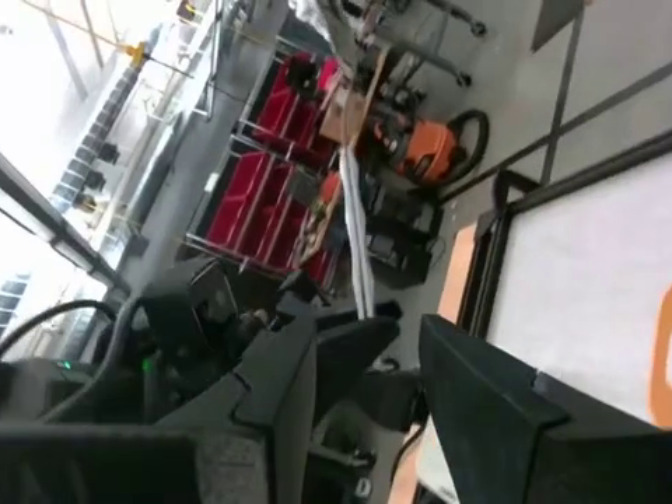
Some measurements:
[request] What's nearer the camera in this picture, pixel column 486, row 128 or pixel column 598, row 262?
[reply] pixel column 598, row 262
[request] What's the difference between how far pixel column 178, row 48 is and how far pixel column 377, row 262 is from the camera, in feet?
[reply] 4.6
[request] What is the true 3D distance from pixel column 486, row 128 to pixel column 377, row 262, in feet?
[reply] 3.8
